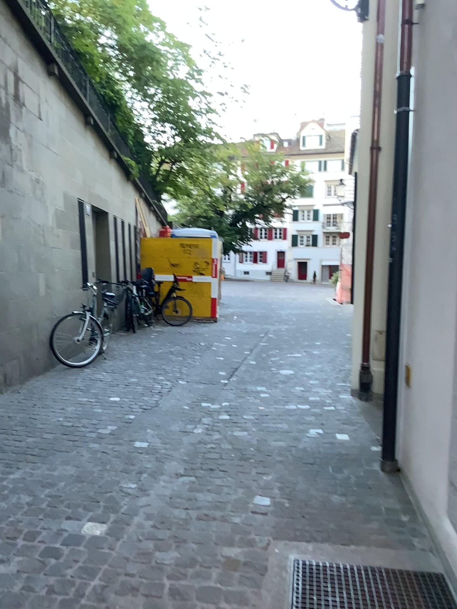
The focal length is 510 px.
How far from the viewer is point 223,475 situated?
10.5ft

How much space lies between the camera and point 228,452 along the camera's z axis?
3.64 meters

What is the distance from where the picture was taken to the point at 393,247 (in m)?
3.22

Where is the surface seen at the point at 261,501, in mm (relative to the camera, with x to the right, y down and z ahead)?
(193, 1148, 2852)

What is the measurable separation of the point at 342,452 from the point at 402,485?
621 millimetres

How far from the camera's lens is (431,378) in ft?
8.41

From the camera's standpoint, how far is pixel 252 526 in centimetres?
259

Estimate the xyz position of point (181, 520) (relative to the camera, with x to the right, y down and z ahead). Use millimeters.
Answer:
(-241, 1151, 2615)

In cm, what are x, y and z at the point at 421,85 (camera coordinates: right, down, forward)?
(109, -120, 286)

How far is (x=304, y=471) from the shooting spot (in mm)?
3289

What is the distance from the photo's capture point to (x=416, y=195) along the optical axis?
9.78ft

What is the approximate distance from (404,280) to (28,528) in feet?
8.15

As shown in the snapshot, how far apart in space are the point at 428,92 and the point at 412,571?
2364 mm

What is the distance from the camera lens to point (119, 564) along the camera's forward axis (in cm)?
223

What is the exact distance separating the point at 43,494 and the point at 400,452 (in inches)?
85.5

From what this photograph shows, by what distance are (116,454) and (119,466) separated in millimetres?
218

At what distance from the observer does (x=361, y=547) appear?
239 cm
